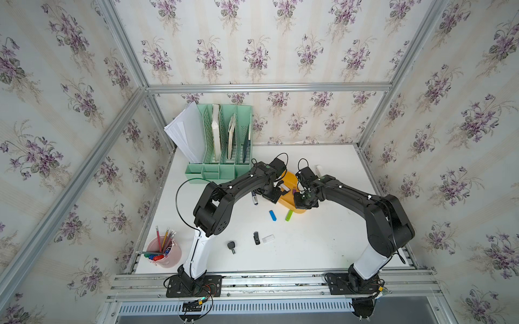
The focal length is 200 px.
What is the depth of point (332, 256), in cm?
84.5
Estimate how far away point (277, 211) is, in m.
0.950
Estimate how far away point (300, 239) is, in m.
0.865
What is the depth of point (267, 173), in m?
0.676
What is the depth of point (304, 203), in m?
0.809
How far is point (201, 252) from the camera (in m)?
0.589
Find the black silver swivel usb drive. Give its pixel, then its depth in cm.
(256, 235), 87.3 cm
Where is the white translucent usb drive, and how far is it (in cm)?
(269, 238), 86.7 cm
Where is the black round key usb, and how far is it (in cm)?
(230, 245), 81.5 cm
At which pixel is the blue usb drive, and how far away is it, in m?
(271, 212), 0.945 m
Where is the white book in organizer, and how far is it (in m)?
(217, 154), 1.075 m
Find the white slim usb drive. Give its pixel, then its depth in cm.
(284, 234), 88.2 cm
